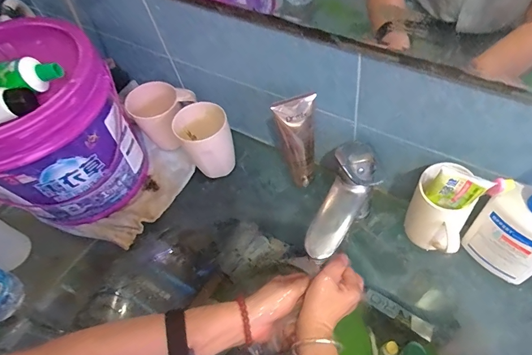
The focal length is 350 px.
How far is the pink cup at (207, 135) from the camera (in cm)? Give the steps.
Edges: (206, 101), (207, 176)
Real span ≈ 11.7 cm
Apparent span = √((207 - 206)² + (176 - 101)²) = 75 px
Depth = focal length · real span / apparent span = 350 · 11.7 / 75 = 54.6 cm
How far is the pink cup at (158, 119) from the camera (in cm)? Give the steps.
Edges: (138, 85), (178, 148)
Real span ≈ 12.3 cm
Apparent span = √((178 - 138)² + (148 - 85)²) = 75 px
Depth = focal length · real span / apparent span = 350 · 12.3 / 75 = 57.4 cm
